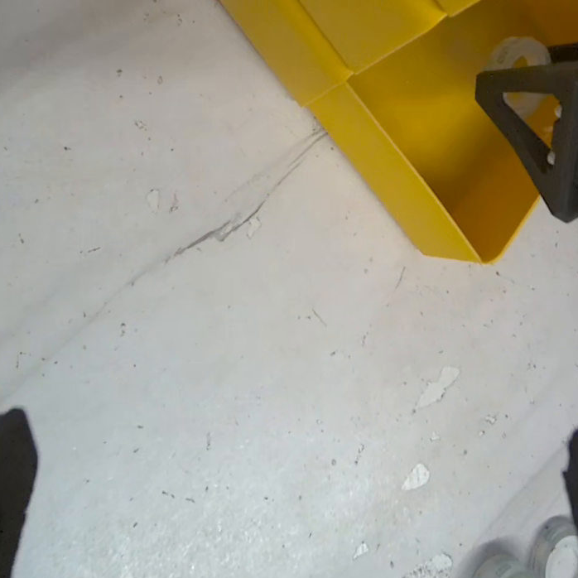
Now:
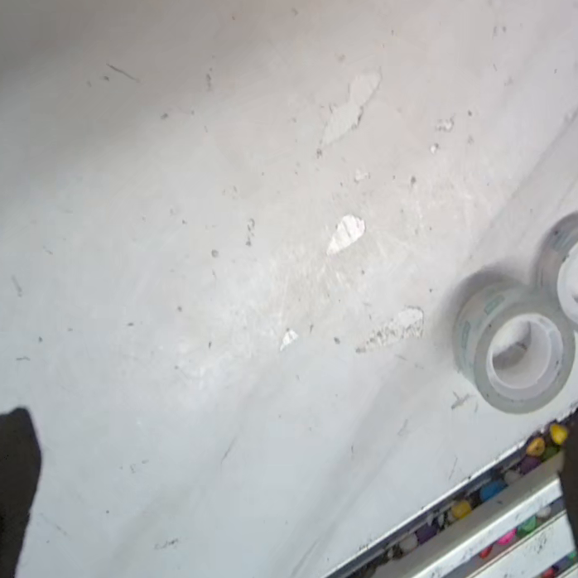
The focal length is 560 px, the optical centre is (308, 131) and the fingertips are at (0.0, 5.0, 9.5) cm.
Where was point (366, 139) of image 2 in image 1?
[443, 412]
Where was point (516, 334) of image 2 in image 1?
out of view
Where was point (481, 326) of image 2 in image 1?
out of view
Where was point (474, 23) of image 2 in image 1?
[518, 356]
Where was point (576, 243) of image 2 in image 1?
[561, 540]
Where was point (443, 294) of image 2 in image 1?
[468, 551]
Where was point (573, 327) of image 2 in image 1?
out of view
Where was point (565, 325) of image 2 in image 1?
out of view
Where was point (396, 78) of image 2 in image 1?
[468, 376]
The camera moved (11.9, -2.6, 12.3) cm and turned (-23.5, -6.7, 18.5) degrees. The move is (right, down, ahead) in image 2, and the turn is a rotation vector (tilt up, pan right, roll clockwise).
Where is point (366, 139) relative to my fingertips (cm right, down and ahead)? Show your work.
Same point in image 1: (443, 412)
Lens distortion: small
Corrected for the turn = (443, 412) rotated by (23.5, 6.7, -18.5) degrees = (541, 108)
Shift in x = 541 - 366 = 175 px
Pixels from centre = 541 - 308 = 233 px
Depth = (focal length · move right - pixels from centre · move ahead) / shift = (560 · 11.9 - 233 · 12.3) / 175 = (6664 - 2865.9) / 175 = 3798.1 / 175 = 21.7 cm
Right of the camera = (x - centre x) · depth / focal length = (366 - 308) · 21.7 / 560 = 2.2 cm
Down from the camera = (y - centre y) · depth / focal length = (139 - 131) · 21.7 / 560 = 0.3 cm
From the fingertips = (right, down, depth) - fingertips = (2.2, 0.3, 21.7) - (0.0, 5.0, 9.5) = (2.2, -4.7, 12.2) cm
Between the fingers? no
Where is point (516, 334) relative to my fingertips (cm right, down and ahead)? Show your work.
Same point in image 1: out of view, so can't triangulate
Estimated depth ≈ 24.1 cm
Right of the camera ≈ 9.0 cm
Down from the camera ≈ 8.2 cm
From the fingertips = (right, down, depth) - fingertips = (9.0, 8.2, 24.1) - (0.0, 5.0, 9.5) = (9.0, 3.2, 14.6) cm
Between the fingers? no
